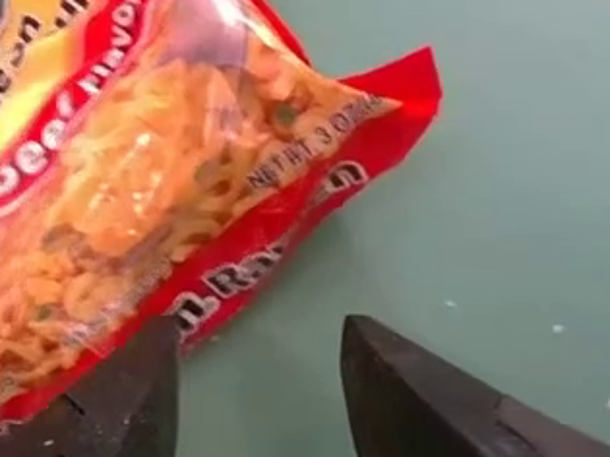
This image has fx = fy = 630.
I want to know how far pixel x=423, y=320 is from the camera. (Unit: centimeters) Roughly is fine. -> Around 14 cm.
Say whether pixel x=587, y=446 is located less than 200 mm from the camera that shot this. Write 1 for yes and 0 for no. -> 1
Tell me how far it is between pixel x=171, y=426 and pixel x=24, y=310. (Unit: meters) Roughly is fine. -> Around 0.05 m.
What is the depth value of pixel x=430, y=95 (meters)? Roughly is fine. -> Around 0.12 m.
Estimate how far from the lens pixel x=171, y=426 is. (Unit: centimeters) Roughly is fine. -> Around 9 cm.
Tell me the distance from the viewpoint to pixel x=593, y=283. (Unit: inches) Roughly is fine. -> Around 5 in.
